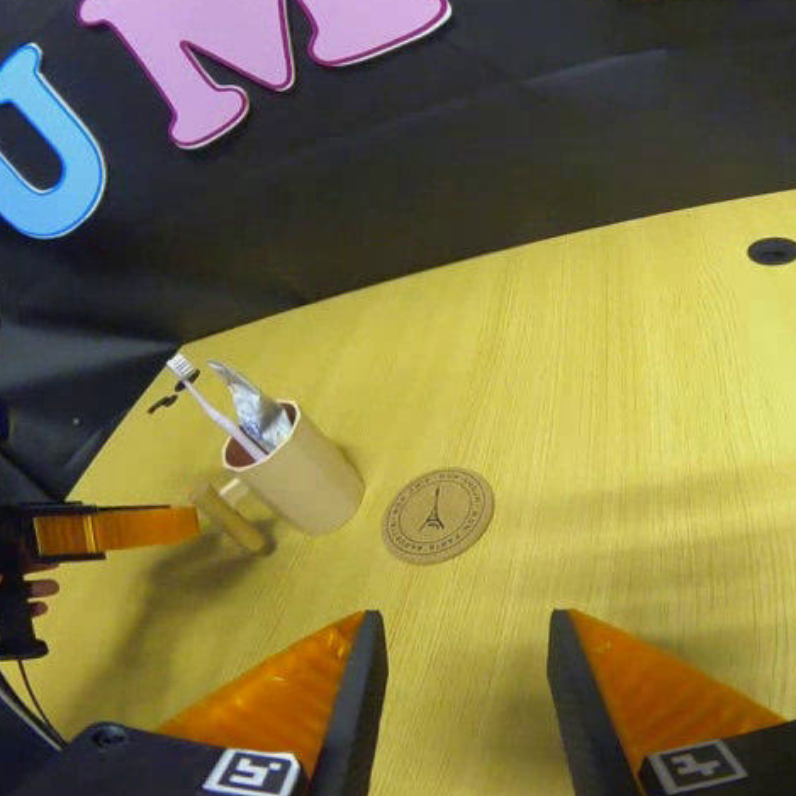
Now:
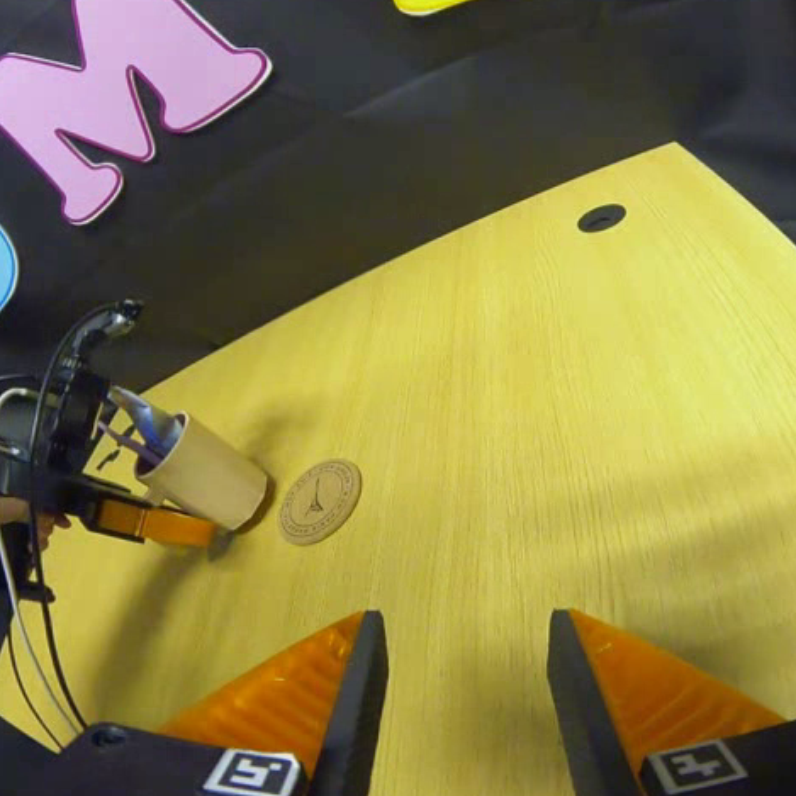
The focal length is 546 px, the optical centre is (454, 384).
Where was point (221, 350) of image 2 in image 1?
[311, 306]
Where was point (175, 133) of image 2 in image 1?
[322, 65]
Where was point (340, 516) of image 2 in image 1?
[455, 531]
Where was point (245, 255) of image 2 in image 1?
[367, 211]
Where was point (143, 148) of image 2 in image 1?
[280, 75]
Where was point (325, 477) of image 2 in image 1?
[438, 480]
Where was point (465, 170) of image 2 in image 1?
[632, 166]
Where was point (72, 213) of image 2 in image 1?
[180, 134]
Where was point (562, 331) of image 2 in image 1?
[735, 368]
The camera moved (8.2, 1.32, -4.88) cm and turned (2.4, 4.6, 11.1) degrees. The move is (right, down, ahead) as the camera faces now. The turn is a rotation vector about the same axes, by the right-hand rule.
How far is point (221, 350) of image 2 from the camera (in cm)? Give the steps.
Match in image 1: (311, 306)
Lens distortion: too large to triangulate
Depth by eye: about 83.9 cm
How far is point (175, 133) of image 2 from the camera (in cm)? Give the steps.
Match in image 1: (322, 65)
Lens distortion: too large to triangulate
Depth by eye: about 51.4 cm
